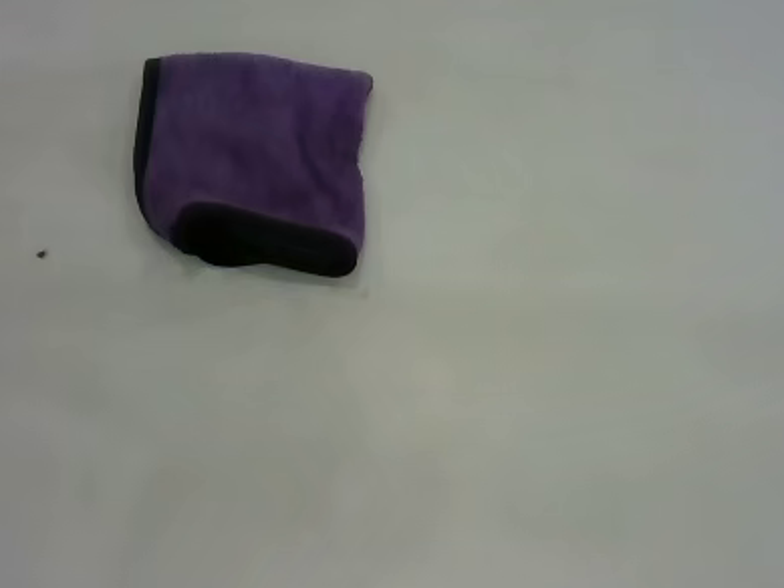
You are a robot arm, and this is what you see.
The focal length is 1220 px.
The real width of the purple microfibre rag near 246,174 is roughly 107 millimetres.
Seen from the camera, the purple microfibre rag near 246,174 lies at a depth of 582 millimetres.
